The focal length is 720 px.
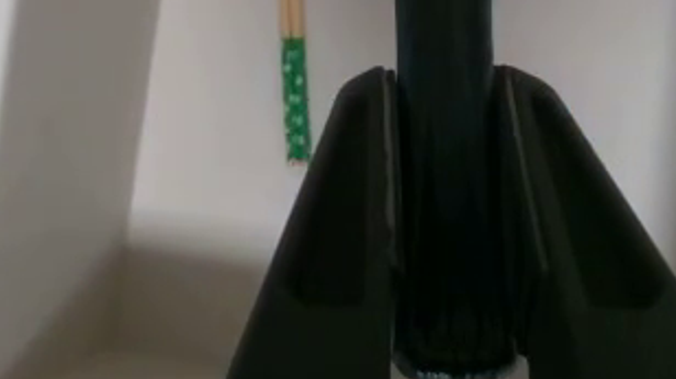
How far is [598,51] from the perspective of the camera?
0.393 meters

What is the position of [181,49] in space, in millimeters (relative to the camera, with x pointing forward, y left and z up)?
(437, 94, 86)

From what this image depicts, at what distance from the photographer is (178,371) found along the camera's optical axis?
17.40 inches

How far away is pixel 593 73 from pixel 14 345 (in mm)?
328

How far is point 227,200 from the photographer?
17.58 inches

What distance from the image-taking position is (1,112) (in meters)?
0.308

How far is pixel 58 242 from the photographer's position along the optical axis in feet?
1.226

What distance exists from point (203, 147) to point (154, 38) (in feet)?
0.237

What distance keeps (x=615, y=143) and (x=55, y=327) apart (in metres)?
0.318

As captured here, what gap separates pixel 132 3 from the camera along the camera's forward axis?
39.8 cm

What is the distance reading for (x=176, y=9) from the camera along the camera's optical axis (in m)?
0.433

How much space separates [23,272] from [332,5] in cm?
21.8

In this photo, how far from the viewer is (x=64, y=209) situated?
0.374 m

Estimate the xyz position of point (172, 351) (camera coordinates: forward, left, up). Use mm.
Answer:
(459, 99, -97)

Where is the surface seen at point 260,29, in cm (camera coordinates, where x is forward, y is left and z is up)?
(43.2, 4.6, 9.7)

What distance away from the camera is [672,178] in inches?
15.44

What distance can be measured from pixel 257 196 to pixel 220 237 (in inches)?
1.34
